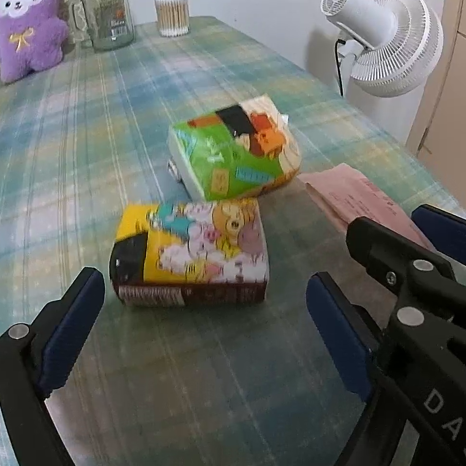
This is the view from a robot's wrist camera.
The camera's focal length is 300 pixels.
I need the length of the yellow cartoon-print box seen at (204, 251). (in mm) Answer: Approx. 74 mm.
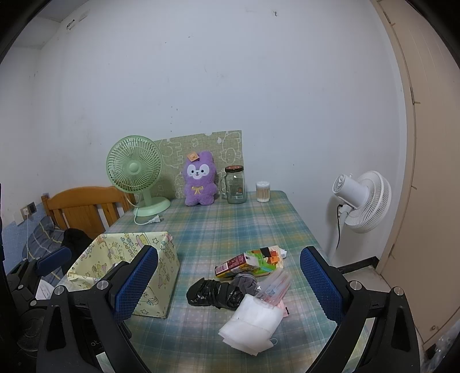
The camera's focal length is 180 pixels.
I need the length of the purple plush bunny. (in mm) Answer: Approx. 187 mm.
